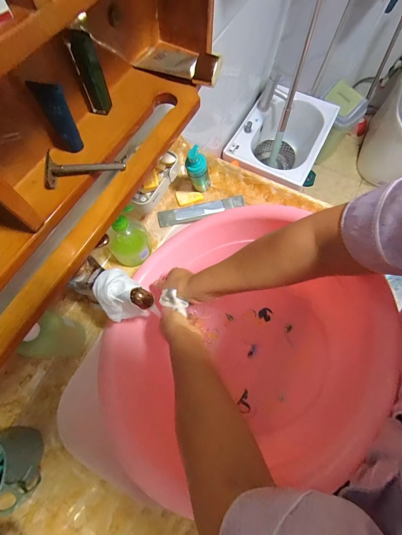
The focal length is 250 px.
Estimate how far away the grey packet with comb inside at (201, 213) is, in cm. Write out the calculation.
Edge pixels: (158, 221), (244, 202)
True span ≈ 22.2 cm
Span in the image = √((244 - 158)² + (221 - 202)²) = 88 px
Depth = focal length × true span / span in the image = 250 × 22.2 / 88 = 63.1 cm
